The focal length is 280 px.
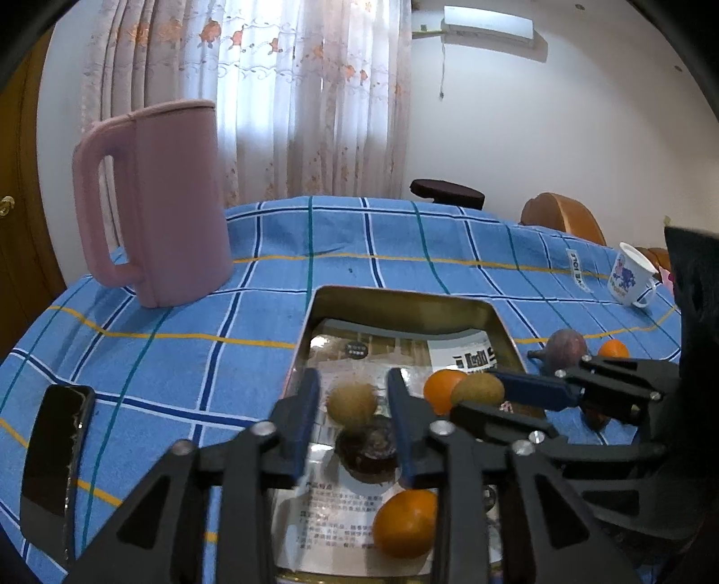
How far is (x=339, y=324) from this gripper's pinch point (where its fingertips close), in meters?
0.109

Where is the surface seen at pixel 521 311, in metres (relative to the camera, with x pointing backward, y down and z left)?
(-0.283, 0.005, -0.203)

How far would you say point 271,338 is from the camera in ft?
0.747

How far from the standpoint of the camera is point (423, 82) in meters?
1.807

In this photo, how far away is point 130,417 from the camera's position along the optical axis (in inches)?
5.54

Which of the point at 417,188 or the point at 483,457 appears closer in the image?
the point at 483,457

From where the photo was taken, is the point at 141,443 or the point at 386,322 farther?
the point at 386,322

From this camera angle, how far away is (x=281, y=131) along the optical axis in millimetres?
1028

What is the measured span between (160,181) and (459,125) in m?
2.574

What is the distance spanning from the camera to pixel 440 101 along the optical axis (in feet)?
6.139

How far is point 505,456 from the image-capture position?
65 millimetres

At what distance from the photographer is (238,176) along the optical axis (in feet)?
3.263

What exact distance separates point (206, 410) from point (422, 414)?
5.84 inches

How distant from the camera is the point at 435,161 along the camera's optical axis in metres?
2.208

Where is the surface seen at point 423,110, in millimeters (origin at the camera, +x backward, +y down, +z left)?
(-1971, -1796, -650)

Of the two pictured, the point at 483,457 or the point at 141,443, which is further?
the point at 141,443

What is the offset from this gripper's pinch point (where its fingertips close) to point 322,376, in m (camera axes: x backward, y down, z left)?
(-0.069, 0.017, 0.021)

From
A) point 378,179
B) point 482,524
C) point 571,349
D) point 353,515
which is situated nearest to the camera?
point 482,524

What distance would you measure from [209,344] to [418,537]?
0.208 m

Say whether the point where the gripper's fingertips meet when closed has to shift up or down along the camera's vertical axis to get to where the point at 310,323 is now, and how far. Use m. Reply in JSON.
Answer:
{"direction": "up", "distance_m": 0.023}

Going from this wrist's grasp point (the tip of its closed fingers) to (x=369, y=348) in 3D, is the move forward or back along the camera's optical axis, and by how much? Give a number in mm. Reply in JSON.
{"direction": "forward", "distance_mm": 95}

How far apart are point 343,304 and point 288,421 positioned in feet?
0.493

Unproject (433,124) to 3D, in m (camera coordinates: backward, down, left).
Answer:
(-2.017, -1.667, -0.744)

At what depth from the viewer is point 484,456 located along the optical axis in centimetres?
6.8

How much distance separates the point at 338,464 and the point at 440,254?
12.20 inches

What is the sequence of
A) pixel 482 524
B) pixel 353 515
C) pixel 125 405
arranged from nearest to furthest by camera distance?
pixel 482 524 → pixel 353 515 → pixel 125 405

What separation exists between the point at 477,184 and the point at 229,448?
267.0 cm
